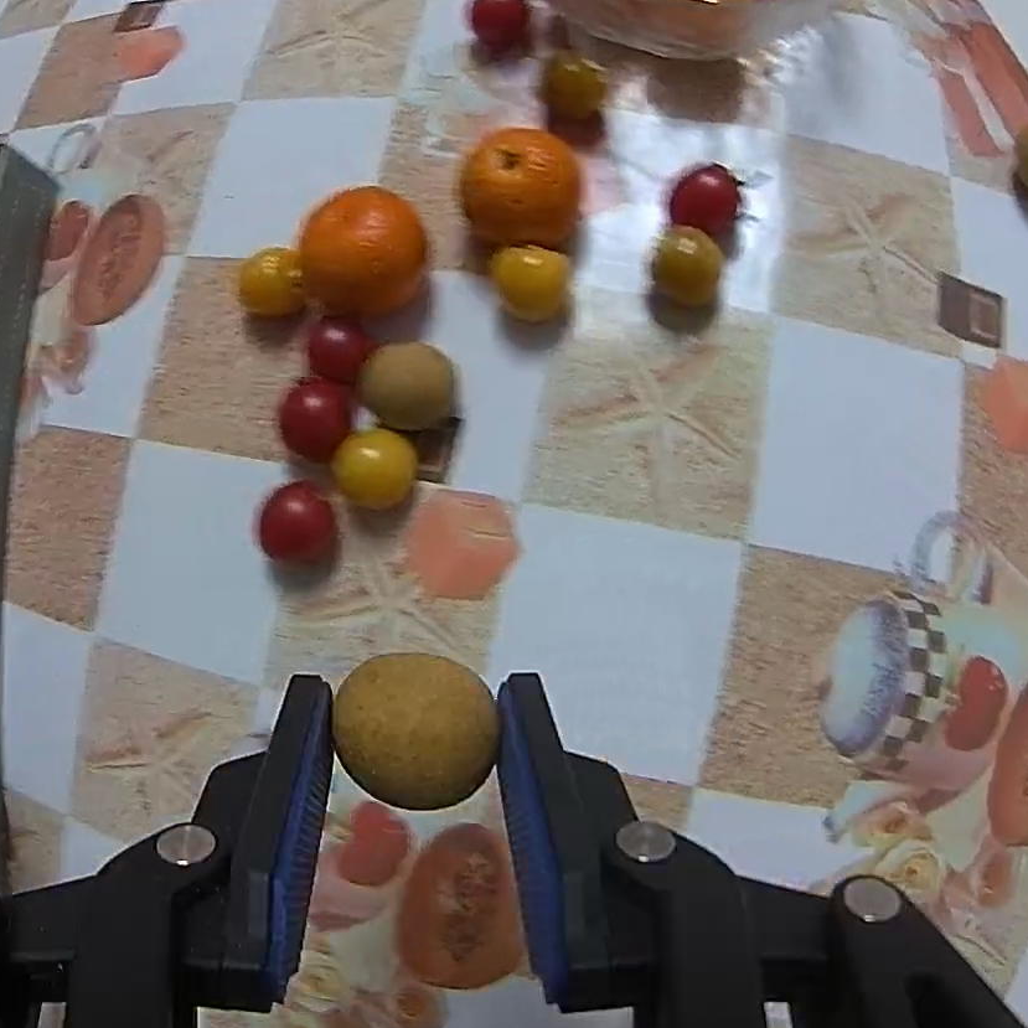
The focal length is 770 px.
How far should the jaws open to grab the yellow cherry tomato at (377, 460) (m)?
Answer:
Close to 0.022 metres.
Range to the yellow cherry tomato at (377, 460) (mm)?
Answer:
That's 200 millimetres.
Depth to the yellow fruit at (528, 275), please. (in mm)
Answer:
The camera is 196 millimetres from the yellow fruit at (528, 275).
